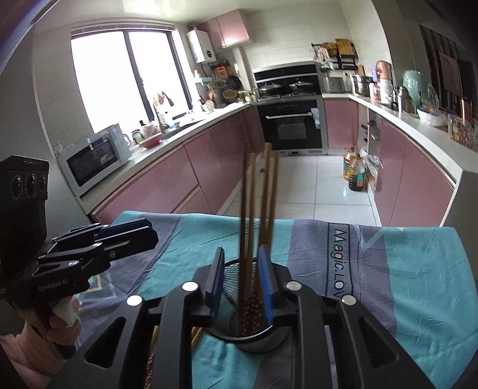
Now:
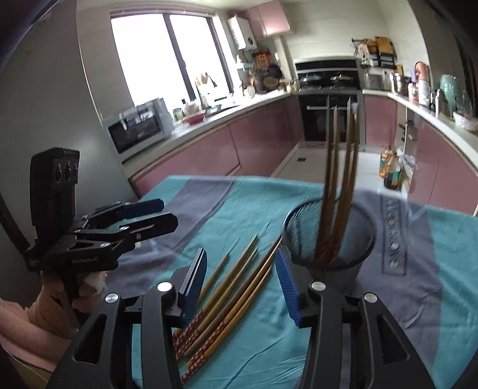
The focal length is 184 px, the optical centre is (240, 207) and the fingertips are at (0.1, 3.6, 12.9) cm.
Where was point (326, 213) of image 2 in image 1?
[243, 274]
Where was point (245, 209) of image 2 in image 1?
[189, 250]
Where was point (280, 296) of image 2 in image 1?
[218, 341]
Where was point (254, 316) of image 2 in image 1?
[197, 359]
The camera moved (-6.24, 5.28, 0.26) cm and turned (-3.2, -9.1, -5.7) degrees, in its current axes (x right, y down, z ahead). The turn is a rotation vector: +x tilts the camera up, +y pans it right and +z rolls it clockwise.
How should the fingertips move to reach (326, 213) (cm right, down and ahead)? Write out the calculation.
Match in image 1: (243, 274)
Lens distortion: too large to triangulate
Depth ≈ 17.1 cm
Right of the camera ≈ 8.7 cm
Down from the camera ≈ 0.7 cm
From the fingertips = (right, down, depth) - fingertips = (8.7, 0.7, 17.1) - (0.1, 3.6, 12.9) = (8.6, -2.9, 4.2) cm
Between the fingers? no
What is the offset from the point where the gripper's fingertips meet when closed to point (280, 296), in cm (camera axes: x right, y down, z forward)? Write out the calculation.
Match in image 1: (218, 341)
Lens distortion: too large to triangulate
Depth ≈ 20.2 cm
Right of the camera ≈ 4.8 cm
Down from the camera ≈ 10.8 cm
From the fingertips = (right, down, depth) - fingertips = (4.8, 10.8, 20.2) - (0.1, 3.6, 12.9) = (4.7, 7.2, 7.3) cm
Between the fingers? no
